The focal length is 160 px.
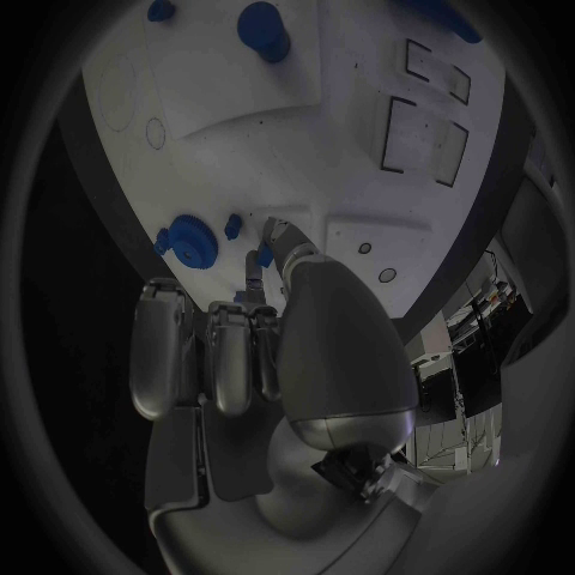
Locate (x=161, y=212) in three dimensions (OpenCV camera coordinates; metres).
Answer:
(-0.141, -0.069, 0.144)

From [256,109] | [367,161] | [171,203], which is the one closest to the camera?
[256,109]

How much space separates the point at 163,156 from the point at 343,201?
0.167 metres

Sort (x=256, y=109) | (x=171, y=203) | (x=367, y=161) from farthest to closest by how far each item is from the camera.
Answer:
(x=171, y=203), (x=367, y=161), (x=256, y=109)

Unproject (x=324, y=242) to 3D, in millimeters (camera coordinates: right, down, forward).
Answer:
(40, -36, 156)

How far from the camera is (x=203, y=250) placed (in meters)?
0.163

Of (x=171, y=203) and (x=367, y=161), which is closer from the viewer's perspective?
(x=367, y=161)

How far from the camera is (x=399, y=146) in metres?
0.072

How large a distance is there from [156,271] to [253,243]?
0.641 feet

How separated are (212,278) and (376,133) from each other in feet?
0.753

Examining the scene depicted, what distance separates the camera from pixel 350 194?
12.1 centimetres

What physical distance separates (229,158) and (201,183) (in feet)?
0.117

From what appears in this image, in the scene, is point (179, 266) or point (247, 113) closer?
point (247, 113)

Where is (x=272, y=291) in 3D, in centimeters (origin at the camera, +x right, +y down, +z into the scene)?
(-1.5, 0.4, 21.3)

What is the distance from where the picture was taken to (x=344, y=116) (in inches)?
3.19

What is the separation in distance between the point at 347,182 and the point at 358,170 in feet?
0.039

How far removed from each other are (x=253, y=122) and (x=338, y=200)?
0.085 m

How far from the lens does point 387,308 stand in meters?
0.219

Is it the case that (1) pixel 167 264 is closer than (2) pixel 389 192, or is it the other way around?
(2) pixel 389 192

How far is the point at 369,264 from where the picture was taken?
16.1cm

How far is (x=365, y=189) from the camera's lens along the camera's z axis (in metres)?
0.115

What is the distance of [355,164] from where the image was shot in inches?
4.06

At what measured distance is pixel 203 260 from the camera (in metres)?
0.169
